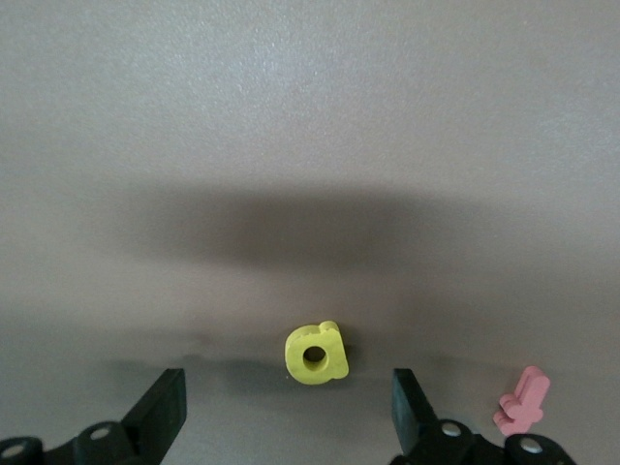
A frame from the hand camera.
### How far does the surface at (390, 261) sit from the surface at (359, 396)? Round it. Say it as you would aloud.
seven centimetres

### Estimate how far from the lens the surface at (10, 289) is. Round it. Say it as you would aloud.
fifteen centimetres

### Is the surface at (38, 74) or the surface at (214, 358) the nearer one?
the surface at (38, 74)

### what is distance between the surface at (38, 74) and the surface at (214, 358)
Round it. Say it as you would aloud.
thirteen centimetres

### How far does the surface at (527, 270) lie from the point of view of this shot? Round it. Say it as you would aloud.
sixteen centimetres

